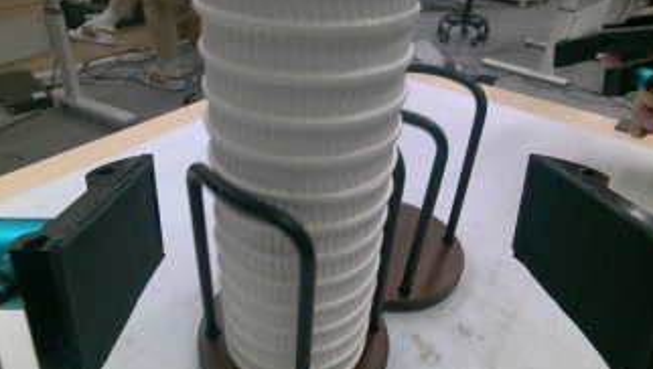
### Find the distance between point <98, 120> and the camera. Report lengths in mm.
1844mm

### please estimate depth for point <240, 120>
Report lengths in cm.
14.5cm

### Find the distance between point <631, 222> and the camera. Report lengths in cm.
7.5cm

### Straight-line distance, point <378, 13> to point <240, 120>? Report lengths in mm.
55mm

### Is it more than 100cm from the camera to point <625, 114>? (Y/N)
Y

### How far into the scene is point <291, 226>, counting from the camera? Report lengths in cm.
15.1cm

